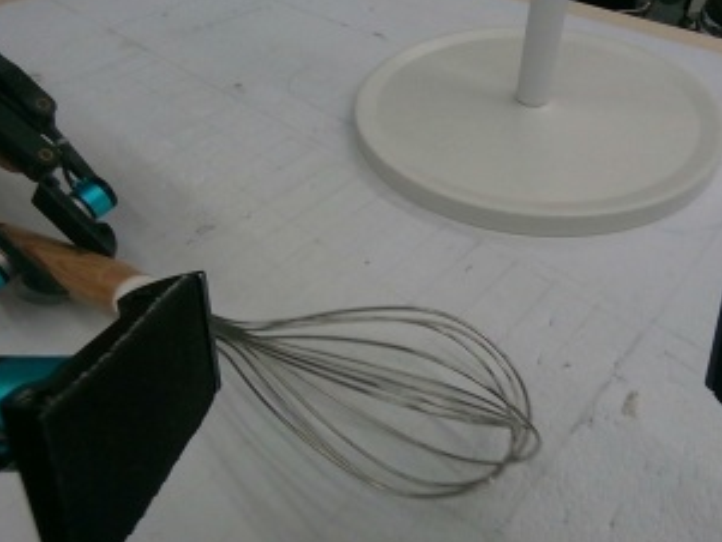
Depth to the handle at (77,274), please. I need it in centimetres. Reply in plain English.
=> The handle at (77,274) appears at a camera distance of 21.1 cm.
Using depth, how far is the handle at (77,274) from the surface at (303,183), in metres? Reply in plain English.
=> In the real scene, the handle at (77,274) and the surface at (303,183) are separated by 0.114 m, point to point.
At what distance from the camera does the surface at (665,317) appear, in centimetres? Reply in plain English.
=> In this image, the depth of the surface at (665,317) is roughly 19.7 cm.
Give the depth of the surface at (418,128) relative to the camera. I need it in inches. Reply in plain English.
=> The range from the camera to the surface at (418,128) is 11.2 in.
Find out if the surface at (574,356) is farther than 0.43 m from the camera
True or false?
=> false
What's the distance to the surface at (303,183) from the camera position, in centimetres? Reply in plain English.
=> In camera coordinates, the surface at (303,183) has a depth of 27.8 cm.
